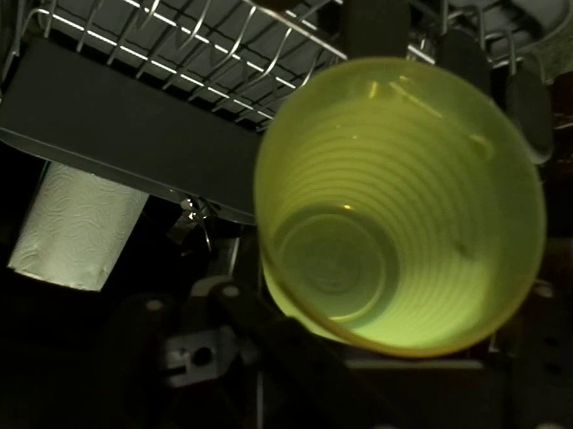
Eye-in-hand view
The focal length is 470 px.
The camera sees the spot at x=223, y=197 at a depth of 20.9 inches.
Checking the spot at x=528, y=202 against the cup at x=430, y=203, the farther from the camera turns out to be the cup at x=430, y=203.
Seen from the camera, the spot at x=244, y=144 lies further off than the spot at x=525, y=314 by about 17.7 inches.
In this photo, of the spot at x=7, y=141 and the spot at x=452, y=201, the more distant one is the spot at x=7, y=141.
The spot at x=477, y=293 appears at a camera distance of 5.8 inches.
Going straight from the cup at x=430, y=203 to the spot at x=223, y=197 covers 14.7 inches.
